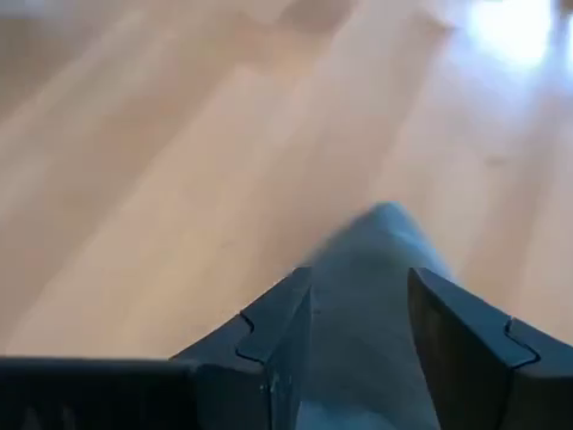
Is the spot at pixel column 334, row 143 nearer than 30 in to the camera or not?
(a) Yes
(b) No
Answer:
a
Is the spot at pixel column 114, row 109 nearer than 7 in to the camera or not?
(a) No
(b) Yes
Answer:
a
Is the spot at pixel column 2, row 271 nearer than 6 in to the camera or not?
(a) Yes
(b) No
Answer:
b
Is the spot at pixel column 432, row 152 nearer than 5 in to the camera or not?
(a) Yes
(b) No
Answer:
b
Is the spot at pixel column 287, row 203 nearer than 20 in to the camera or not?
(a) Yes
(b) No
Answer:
a
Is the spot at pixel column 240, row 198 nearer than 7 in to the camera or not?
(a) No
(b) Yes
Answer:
a
